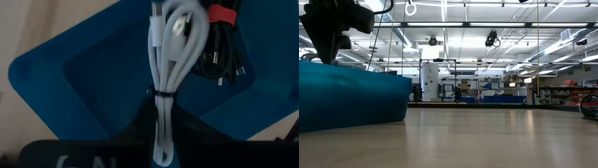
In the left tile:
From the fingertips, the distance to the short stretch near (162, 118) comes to 0.6 inches.
